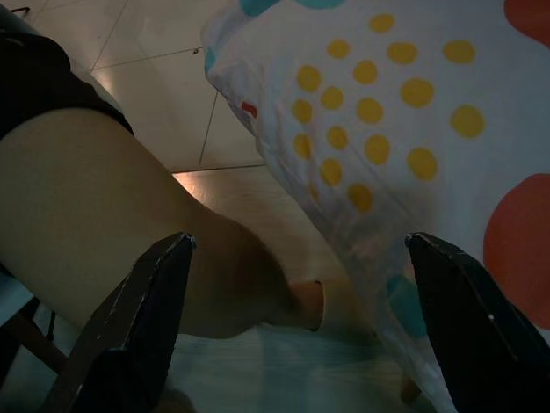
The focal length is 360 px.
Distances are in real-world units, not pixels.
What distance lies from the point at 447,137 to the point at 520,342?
0.386ft

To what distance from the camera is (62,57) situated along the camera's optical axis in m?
0.367

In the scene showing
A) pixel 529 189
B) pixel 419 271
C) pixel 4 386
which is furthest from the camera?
pixel 4 386

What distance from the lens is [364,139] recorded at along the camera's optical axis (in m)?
0.189

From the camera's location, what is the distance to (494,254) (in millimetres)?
147

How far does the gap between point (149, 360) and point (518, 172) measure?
0.508ft

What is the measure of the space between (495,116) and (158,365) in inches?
6.42

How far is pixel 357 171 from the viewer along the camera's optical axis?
0.624 feet

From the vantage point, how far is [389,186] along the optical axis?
0.177 m

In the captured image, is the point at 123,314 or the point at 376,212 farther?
the point at 376,212

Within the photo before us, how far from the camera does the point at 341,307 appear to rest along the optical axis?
65.8cm

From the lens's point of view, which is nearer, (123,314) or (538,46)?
(123,314)

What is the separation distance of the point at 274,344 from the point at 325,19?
0.602 m

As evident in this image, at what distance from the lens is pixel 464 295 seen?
8.0 centimetres

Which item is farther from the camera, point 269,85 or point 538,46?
point 269,85

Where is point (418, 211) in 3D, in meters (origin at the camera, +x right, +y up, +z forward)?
(0.067, -0.002, 0.166)

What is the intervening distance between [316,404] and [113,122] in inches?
22.37

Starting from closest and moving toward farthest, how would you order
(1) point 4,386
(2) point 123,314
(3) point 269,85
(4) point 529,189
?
(2) point 123,314, (4) point 529,189, (3) point 269,85, (1) point 4,386

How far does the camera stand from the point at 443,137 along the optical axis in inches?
6.49

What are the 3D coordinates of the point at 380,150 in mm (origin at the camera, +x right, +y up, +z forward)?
(54, 28, 182)

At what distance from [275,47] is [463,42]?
0.115 meters

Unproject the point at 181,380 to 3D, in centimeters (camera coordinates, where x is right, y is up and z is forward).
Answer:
(-18.3, -34.3, 70.2)

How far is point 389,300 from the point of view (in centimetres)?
18.1
